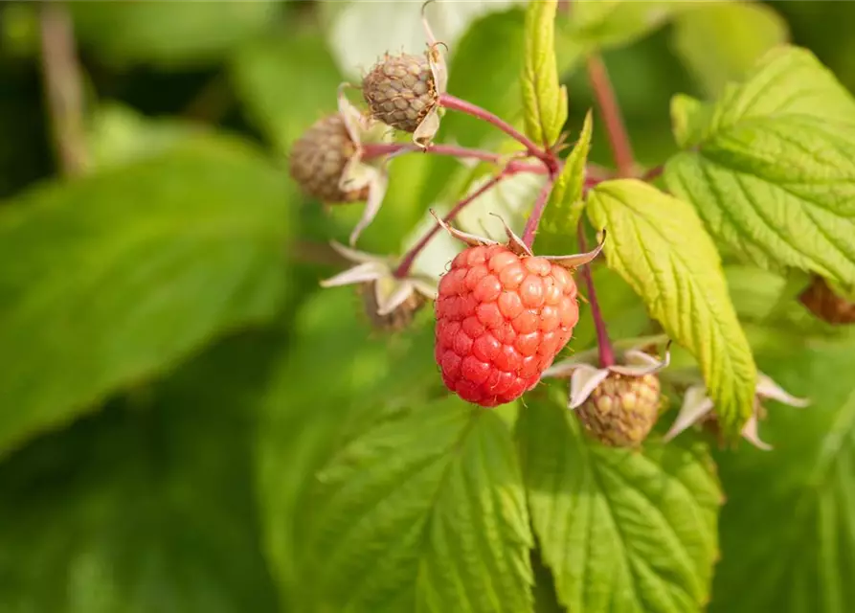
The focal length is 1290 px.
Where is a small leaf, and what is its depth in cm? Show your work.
Position in the image: (678, 284)
Opposite edges: (617, 181), (751, 411)
Span in the image = √((751 − 617)² + (411 − 181)²) = 266 px
Physical span ≈ 3.4 cm
Distance = focal length × physical span / span in the image = 1290 × 3.4 / 266 = 16.5 cm
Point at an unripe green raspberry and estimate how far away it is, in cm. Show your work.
Position in the image: (325, 161)
Opposite edges: (320, 119), (330, 203)
Span in the image = √((330 − 320)² + (203 − 119)²) = 85 px
Physical span ≈ 1.2 cm
Distance = focal length × physical span / span in the image = 1290 × 1.2 / 85 = 18.2 cm
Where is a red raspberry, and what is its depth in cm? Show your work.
Position in the image: (501, 323)
Opposite edges: (466, 399), (531, 256)
Span in the image = √((531 − 466)² + (399 − 256)²) = 157 px
Physical span ≈ 1.9 cm
Distance = focal length × physical span / span in the image = 1290 × 1.9 / 157 = 15.6 cm
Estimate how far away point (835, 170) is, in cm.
16.8
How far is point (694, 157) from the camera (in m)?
0.180
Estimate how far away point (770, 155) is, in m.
0.173
